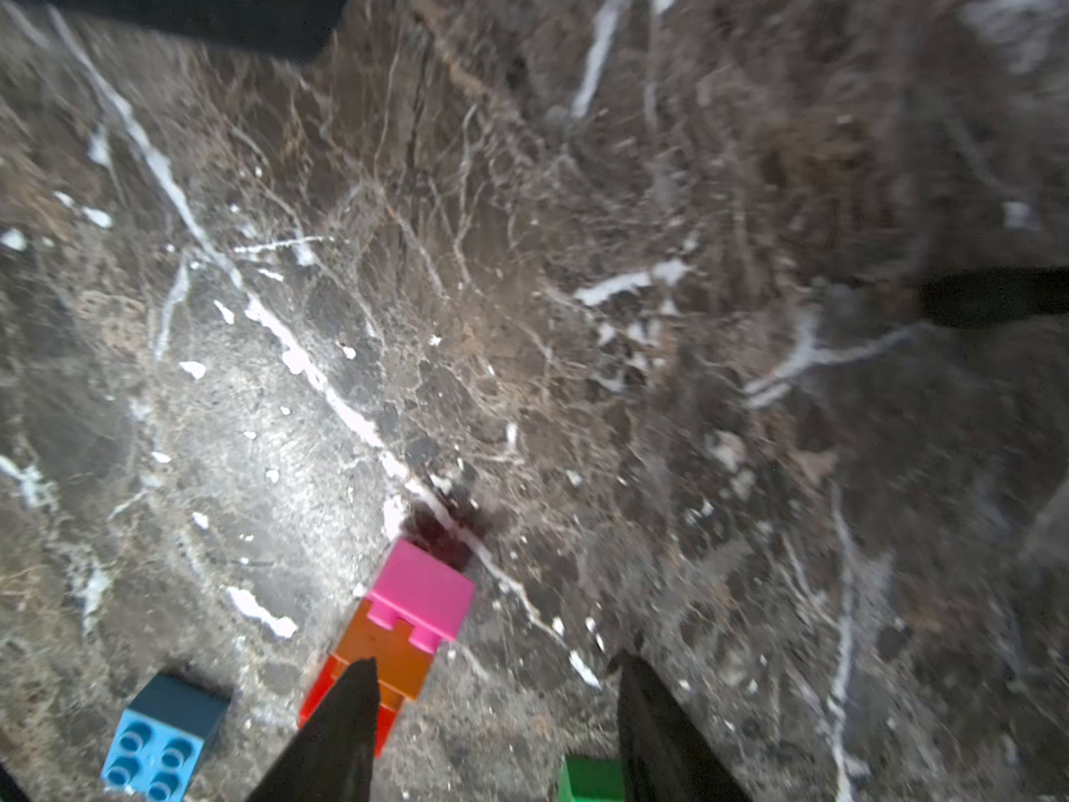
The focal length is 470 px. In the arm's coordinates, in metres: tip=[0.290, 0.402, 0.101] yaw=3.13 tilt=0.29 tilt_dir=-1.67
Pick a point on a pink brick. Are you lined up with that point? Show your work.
Pink brick: at (423, 591)
Where the gripper would land: (485, 512)
Gap right in the image ≈ -0.021 m
Gap up in the image ≈ -0.013 m
Image right, in the arm's axes = (cos(yaw), sin(yaw)) = (cos(3.13), sin(3.13)) = (-1.000, 0.012)
Image up, in the arm's axes = (-sin(yaw), cos(yaw)) = (-0.012, -1.000)
Move = gap right * image right + gap up * image up = -0.021 * (-1.000, 0.012) + (-0.013) * (-0.012, -1.000) = (0.021, 0.013) m
Target = tip + move = (0.290, 0.402) + (0.021, 0.013) = (0.311, 0.415) m
Length of the move = sqrt(0.021^2 + 0.013^2) = 0.025 m
Lined up (within 0.02 m)? 0.025 >= 0.02, so no
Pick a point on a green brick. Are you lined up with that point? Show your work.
Green brick: at (604, 798)
Where the gripper would land: (485, 512)
Gap right in the image ≈ 0.049 m
Gap up in the image ≈ -0.108 m
Image right, in the arm's axes = (cos(yaw), sin(yaw)) = (cos(3.13), sin(3.13)) = (-1.000, 0.012)
Image up, in the arm's axes = (-sin(yaw), cos(yaw)) = (-0.012, -1.000)
Move = gap right * image right + gap up * image up = 0.049 * (-1.000, 0.012) + (-0.108) * (-0.012, -1.000) = (-0.048, 0.109) m
Target = tip + move = (0.290, 0.402) + (-0.048, 0.109) = (0.242, 0.511) m
Length of the move = sqrt((-0.048)^2 + 0.109^2) = 0.119 m
Lined up (within 0.02 m)? 0.119 >= 0.02, so no
